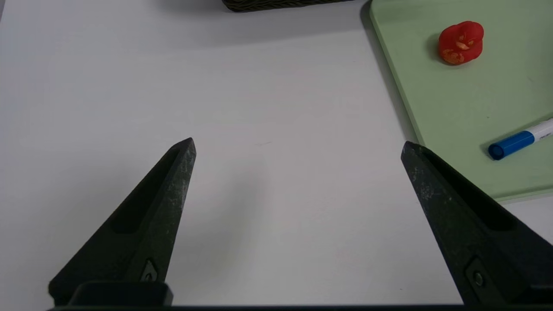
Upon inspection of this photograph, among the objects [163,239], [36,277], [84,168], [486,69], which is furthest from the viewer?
[486,69]

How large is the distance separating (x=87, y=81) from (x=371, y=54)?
12.41 inches

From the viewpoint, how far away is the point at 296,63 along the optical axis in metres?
0.31

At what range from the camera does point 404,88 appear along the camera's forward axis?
0.947 ft

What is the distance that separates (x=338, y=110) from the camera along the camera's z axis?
29.0 centimetres

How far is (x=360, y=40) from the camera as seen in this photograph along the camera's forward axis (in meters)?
0.33

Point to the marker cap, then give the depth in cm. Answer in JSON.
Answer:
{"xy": [511, 145], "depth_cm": 26.2}

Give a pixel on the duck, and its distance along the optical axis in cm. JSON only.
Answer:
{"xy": [460, 42], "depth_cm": 28.7}

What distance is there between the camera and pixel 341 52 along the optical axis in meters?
0.32

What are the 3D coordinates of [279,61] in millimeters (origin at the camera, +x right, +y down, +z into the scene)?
(4, -107, 311)

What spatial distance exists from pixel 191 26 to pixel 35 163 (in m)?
0.21

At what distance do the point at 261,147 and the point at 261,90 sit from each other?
0.217 ft

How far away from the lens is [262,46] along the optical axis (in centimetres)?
31.8

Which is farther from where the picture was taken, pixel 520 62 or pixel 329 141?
pixel 520 62

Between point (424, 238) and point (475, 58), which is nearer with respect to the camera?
point (424, 238)

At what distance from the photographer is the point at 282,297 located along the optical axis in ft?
0.73

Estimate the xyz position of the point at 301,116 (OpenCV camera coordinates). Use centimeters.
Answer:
(2.6, -4.2, 28.6)

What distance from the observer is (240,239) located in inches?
9.44

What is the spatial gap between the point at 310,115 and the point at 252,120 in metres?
0.06
